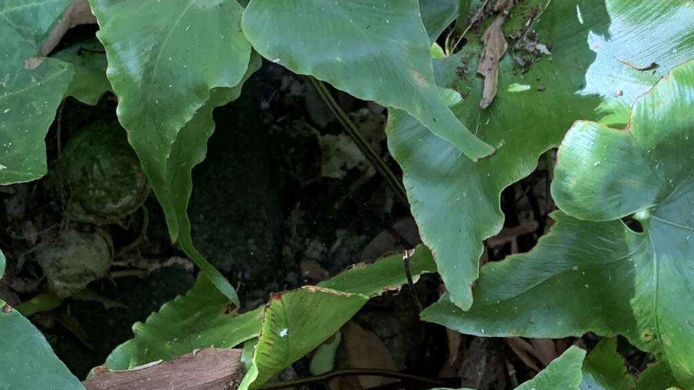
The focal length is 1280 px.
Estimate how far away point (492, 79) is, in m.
0.31
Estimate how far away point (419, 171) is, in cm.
29.1
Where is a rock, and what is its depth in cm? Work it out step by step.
Pixel: (102, 172)
Endpoints: (87, 125), (116, 219)
Apparent span = √((116 − 87)² + (219 − 125)²) = 98 px
Actual span ≈ 2.6 cm
Depth = focal length × actual span / apparent span = 1280 × 2.6 / 98 = 34.0 cm
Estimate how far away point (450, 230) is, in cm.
28.8
